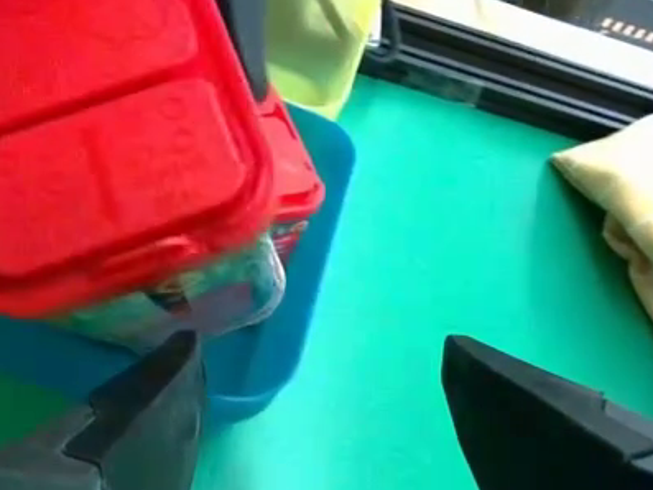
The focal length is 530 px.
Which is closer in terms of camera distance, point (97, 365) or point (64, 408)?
point (97, 365)

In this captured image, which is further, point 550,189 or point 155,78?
point 550,189

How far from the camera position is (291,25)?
1.038 ft

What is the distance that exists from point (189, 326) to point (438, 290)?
17.0 centimetres

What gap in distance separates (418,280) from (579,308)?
0.095 metres

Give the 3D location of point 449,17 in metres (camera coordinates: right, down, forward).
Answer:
(0.092, -0.173, 0.417)

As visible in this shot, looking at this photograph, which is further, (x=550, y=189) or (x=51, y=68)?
(x=550, y=189)

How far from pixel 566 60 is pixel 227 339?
35.7 centimetres

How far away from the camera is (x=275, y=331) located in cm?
19.9

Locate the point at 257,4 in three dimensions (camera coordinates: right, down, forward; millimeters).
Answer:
(-15, -50, 111)

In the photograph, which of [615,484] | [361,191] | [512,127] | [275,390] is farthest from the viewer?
[512,127]

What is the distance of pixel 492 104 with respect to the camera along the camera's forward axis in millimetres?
383

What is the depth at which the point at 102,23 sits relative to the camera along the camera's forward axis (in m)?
0.088

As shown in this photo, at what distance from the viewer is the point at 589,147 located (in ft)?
1.166

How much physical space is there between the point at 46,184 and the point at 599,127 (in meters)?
0.396

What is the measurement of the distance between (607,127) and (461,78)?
0.113 m

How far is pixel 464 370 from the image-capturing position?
9.7 cm

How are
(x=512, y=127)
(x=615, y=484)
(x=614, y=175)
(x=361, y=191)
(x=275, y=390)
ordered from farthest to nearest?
1. (x=512, y=127)
2. (x=614, y=175)
3. (x=361, y=191)
4. (x=275, y=390)
5. (x=615, y=484)

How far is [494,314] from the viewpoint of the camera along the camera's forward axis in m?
0.276

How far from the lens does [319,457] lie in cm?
20.3

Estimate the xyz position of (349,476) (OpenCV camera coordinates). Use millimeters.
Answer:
(9, 89, 203)

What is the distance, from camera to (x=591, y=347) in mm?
284
